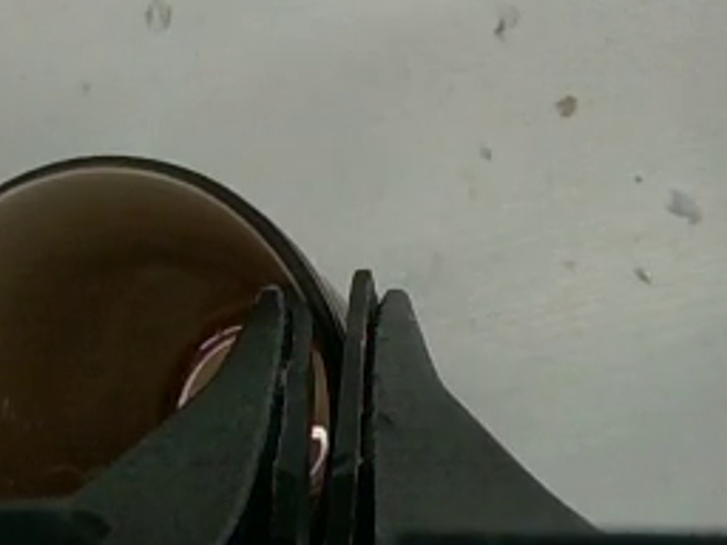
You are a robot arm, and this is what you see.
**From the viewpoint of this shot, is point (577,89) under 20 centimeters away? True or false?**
False.

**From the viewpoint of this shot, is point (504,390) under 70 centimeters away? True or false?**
True.

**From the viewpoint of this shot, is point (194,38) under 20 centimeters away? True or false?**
False.

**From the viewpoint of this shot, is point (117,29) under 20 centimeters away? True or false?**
False.

